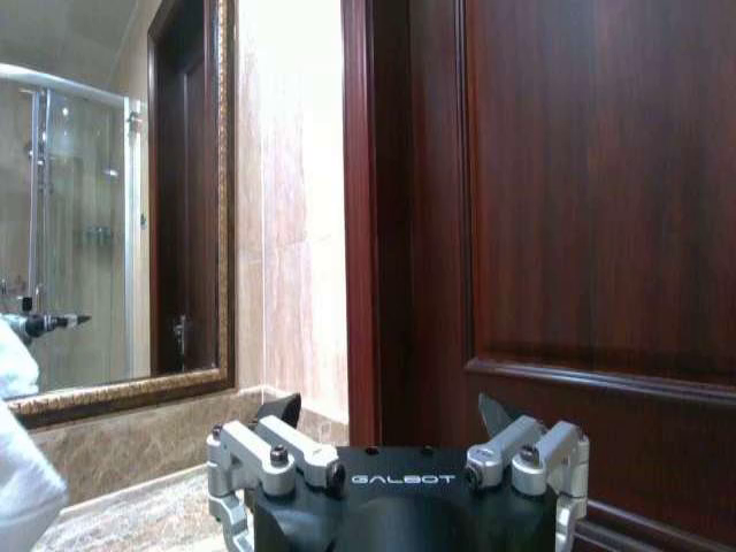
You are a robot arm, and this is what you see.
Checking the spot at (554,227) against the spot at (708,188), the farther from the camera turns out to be the spot at (554,227).
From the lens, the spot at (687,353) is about 435 millimeters away.
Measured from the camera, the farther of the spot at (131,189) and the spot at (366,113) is the spot at (131,189).
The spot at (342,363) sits 748 millimeters from the camera.
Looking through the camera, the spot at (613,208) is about 492 millimeters away.
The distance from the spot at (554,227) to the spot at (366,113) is 355 millimeters.
